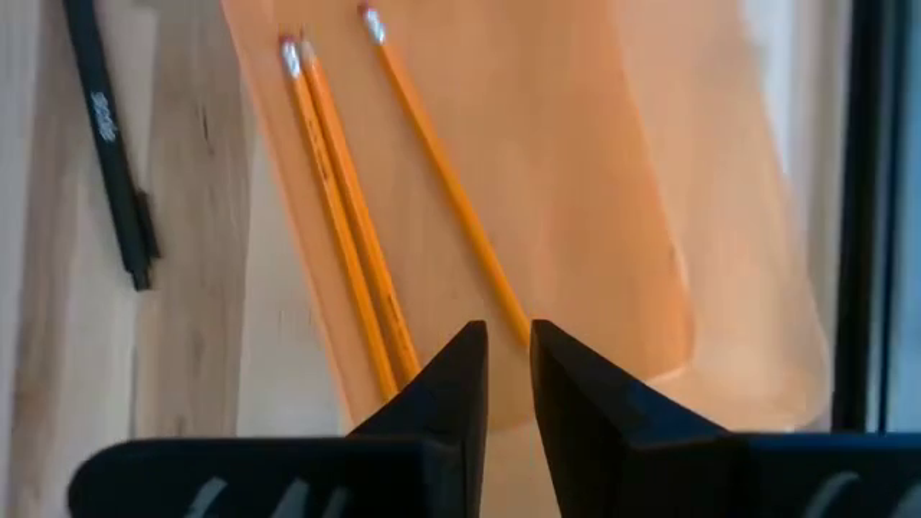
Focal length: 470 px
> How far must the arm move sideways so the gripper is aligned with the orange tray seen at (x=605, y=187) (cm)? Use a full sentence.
Measured sideways from the fingers, the position of the orange tray seen at (x=605, y=187) is 6 centimeters to the right.
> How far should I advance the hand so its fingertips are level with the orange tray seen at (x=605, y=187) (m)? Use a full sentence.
Along where the gripper points, the separation between its tips and the orange tray seen at (x=605, y=187) is 0.13 meters.
